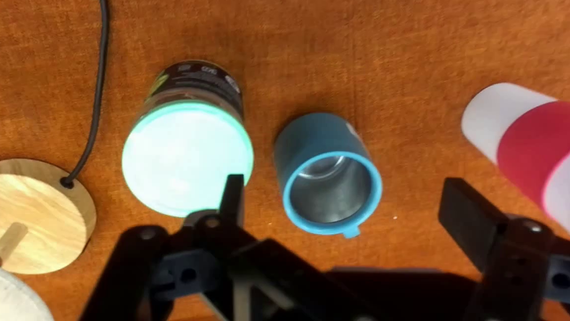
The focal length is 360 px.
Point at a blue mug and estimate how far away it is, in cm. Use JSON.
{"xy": [323, 148], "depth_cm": 28.9}
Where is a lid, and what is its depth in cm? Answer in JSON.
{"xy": [184, 157], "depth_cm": 24.2}
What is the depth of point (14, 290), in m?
0.255
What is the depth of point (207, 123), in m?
0.235
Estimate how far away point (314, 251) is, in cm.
44.9
